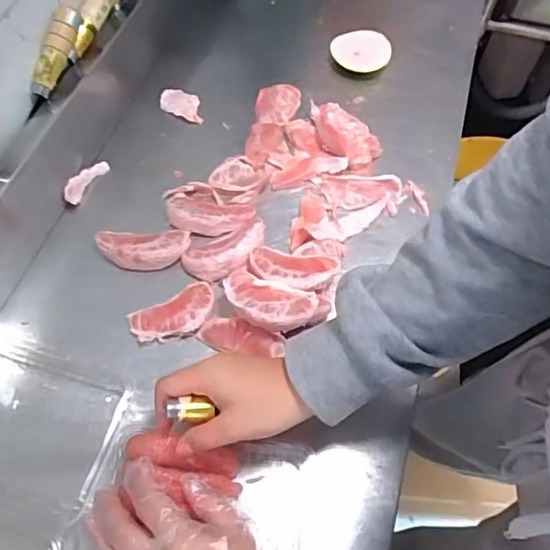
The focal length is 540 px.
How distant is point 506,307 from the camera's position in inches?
13.91

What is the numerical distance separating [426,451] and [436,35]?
0.69 metres

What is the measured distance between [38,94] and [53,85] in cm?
1.9

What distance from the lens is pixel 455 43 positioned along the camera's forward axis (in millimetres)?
793

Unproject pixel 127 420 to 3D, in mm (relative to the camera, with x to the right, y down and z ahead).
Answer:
(-135, 132, 493)

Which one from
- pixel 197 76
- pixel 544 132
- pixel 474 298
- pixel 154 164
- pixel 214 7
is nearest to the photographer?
pixel 544 132

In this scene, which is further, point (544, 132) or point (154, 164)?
point (154, 164)

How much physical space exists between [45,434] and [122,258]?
183 mm

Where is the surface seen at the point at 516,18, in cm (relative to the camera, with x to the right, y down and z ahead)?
(50.8, -53.8, 113.4)

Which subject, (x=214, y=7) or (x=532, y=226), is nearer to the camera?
(x=532, y=226)

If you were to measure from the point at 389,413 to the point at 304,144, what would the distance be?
0.34 m

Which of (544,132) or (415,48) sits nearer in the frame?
(544,132)

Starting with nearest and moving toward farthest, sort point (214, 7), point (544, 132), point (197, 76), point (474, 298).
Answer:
point (544, 132) < point (474, 298) < point (197, 76) < point (214, 7)

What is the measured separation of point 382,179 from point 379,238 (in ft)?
0.26

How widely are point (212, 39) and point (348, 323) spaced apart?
56.0cm

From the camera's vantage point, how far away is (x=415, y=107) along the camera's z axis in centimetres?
70.6

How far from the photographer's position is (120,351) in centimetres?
52.1

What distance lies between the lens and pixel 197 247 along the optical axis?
601 millimetres

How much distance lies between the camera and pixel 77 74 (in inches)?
23.50

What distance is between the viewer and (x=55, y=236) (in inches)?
23.44

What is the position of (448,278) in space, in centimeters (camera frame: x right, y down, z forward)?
(11.1, 0.2, 34.7)

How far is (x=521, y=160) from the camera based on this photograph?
0.32 m

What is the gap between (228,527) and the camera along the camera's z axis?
0.39 m
